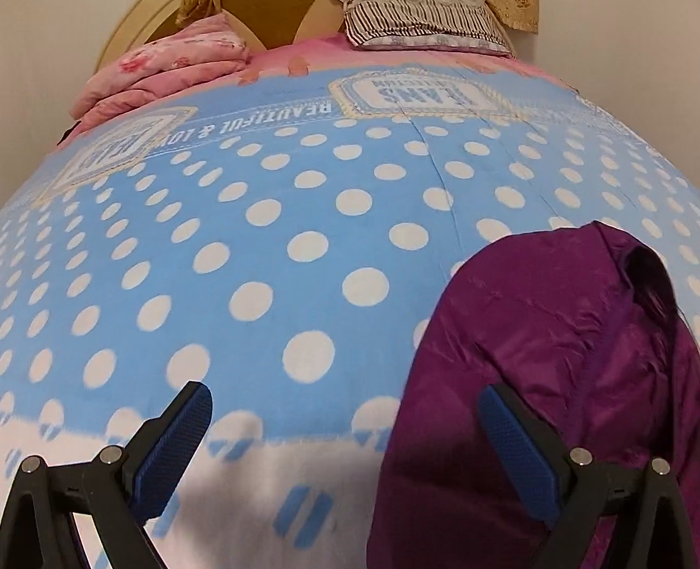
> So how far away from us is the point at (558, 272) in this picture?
approx. 0.151 meters
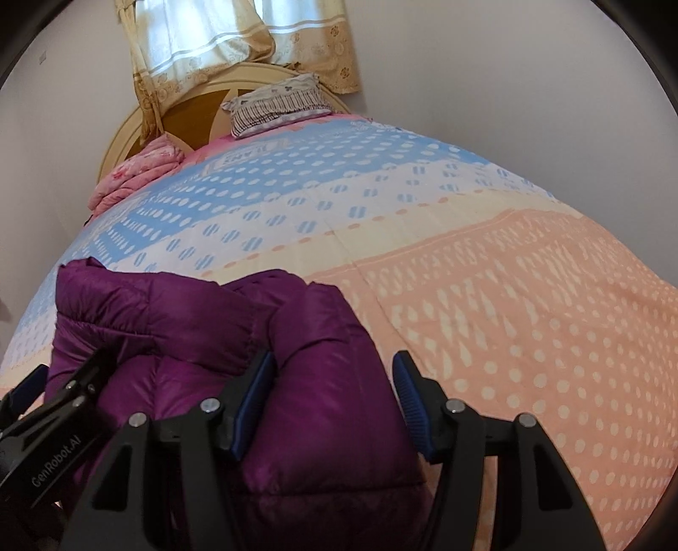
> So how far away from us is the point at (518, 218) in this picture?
approx. 0.251 meters
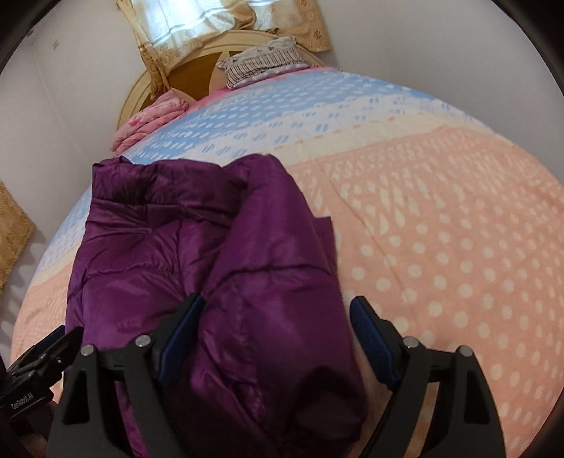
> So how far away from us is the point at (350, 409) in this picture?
approx. 0.065 meters
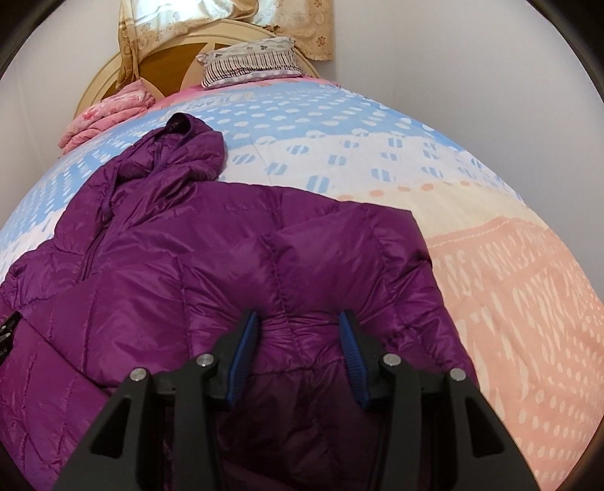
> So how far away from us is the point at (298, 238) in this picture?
approx. 0.121 meters
